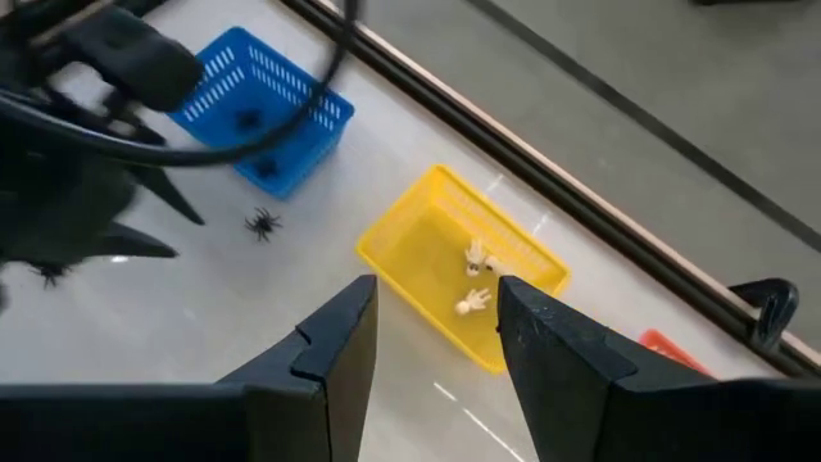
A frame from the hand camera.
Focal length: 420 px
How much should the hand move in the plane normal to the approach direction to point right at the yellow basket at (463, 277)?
Right by 4.1 centimeters, then down by 12.6 centimeters.
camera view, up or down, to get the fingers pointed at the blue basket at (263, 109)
Up.
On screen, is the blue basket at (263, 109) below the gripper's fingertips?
No.
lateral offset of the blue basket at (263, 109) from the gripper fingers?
Left by 16.2 centimeters.
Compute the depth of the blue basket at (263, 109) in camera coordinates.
43.4 centimeters.
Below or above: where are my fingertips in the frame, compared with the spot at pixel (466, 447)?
Above.
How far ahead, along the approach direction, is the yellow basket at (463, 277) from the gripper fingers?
25.7 centimeters.
